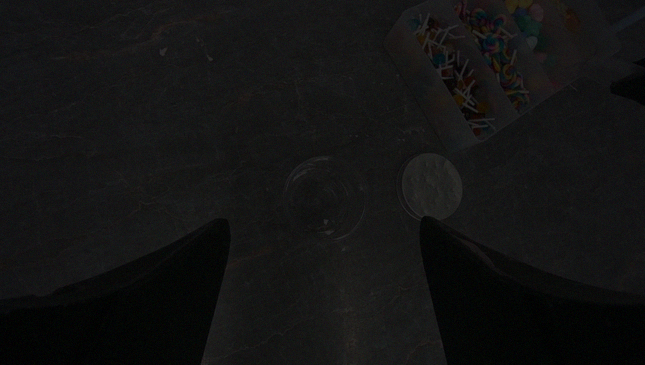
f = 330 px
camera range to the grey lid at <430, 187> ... 15.4 in
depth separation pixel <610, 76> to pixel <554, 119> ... 4.3 in
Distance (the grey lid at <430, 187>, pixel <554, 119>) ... 9.4 in
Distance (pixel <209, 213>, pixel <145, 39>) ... 7.7 in
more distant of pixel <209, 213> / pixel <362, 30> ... pixel <362, 30>
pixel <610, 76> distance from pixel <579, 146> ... 5.5 in
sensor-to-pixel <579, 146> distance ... 18.6 in
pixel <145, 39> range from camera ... 13.6 in
